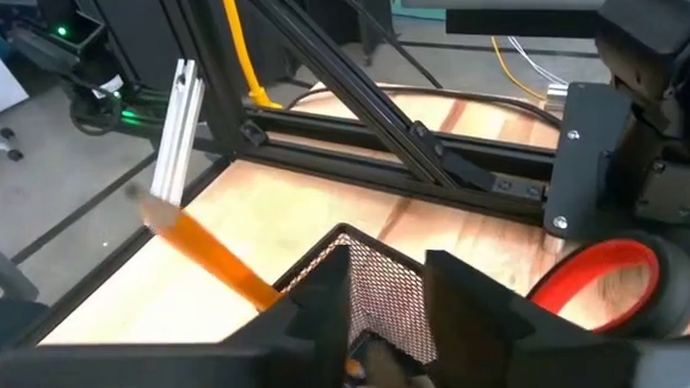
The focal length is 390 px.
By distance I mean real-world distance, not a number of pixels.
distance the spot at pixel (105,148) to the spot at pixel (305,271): 246.5 centimeters
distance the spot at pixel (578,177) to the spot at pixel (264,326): 28.4 centimeters
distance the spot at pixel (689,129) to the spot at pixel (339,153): 24.3 centimeters
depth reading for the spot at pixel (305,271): 15.8 centimeters
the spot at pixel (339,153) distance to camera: 35.4 centimeters
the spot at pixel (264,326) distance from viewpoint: 6.3 centimeters
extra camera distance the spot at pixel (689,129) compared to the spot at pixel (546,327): 13.4 centimeters
